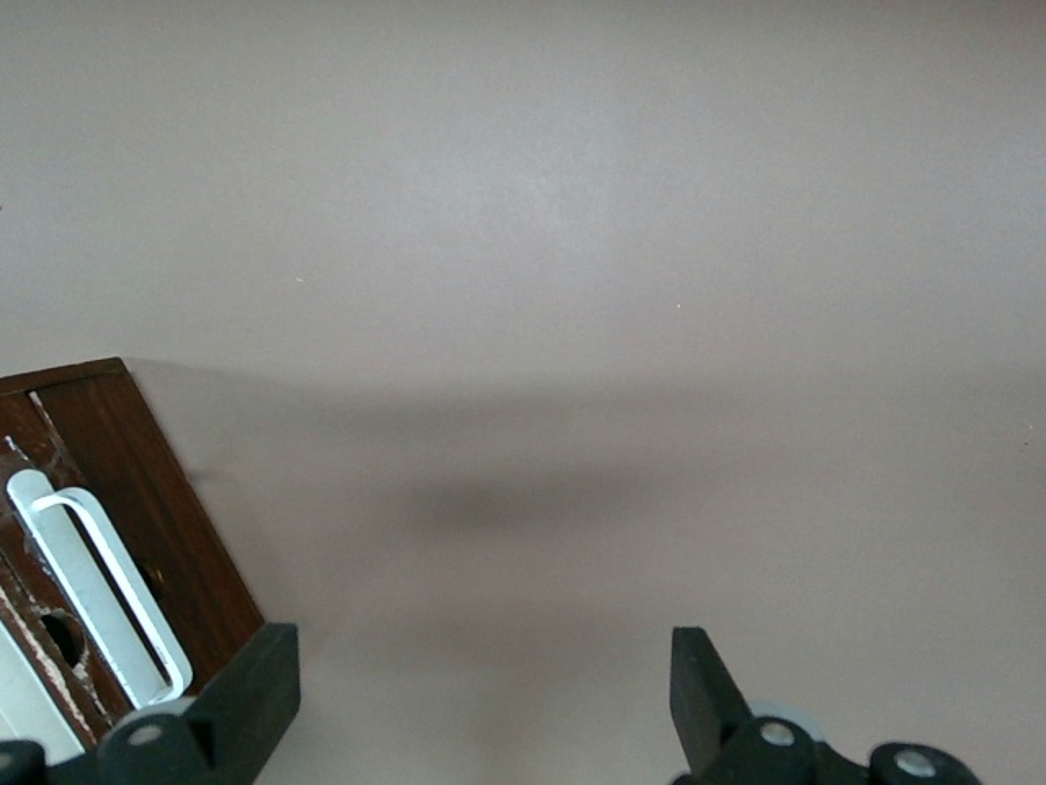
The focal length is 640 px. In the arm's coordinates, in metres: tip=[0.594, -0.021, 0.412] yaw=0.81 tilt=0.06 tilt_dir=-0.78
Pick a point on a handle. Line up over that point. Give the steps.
Handle: at (41, 506)
Going straight down, the gripper lands at: (511, 359)
Offset right in the picture ≈ -0.310 m
Offset up in the picture ≈ -0.070 m
Picture right, in the arm's axes = (cos(yaw), sin(yaw)) = (cos(0.81), sin(0.81)) = (0.689, 0.724)
Picture up, in the arm's axes = (-sin(yaw), cos(yaw)) = (-0.724, 0.689)
Move = offset right × picture right + offset up × picture up = -0.310 × (0.689, 0.724) + (-0.070) × (-0.724, 0.689) = (-0.163, -0.273) m
Target = tip + move = (0.594, -0.021) + (-0.163, -0.273) = (0.431, -0.294) m
Length of the move = √((-0.163)² + (-0.273)²) = 0.318 m
Already lined up (within 0.02 m)? 0.318 ≥ 0.02, so no
